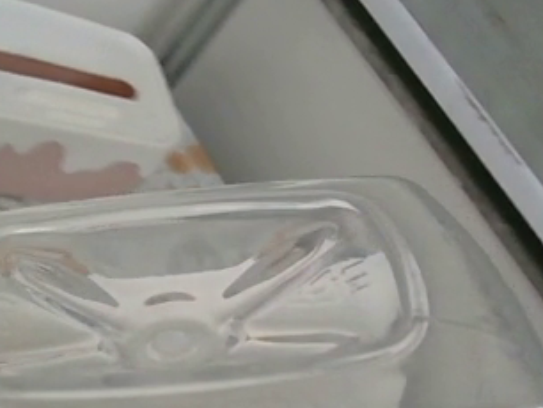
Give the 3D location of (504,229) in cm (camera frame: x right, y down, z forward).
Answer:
(21.6, 2.6, 68.1)

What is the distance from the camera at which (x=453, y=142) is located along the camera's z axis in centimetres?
70.2

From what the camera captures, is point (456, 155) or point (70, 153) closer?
point (70, 153)

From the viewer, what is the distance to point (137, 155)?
21.15 inches

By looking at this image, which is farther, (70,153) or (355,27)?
(355,27)

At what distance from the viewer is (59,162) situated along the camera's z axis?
50.5cm

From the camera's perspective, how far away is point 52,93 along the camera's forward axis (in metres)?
0.496

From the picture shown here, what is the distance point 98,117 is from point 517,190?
1.232ft

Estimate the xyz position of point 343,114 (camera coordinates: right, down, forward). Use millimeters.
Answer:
(74, -92, 767)

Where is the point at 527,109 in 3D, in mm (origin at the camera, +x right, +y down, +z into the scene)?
(219, -80, 644)

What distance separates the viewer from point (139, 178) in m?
0.566

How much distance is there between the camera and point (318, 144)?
787 millimetres

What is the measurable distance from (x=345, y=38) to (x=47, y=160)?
37.4 cm

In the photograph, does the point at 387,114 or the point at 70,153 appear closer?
the point at 70,153

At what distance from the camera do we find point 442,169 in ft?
2.333

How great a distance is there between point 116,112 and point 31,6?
105mm

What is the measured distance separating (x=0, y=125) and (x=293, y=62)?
40.4 centimetres

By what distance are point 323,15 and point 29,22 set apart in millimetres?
340

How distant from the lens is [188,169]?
2.264ft

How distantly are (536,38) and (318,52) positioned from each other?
224mm

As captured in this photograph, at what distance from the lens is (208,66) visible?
2.797 feet
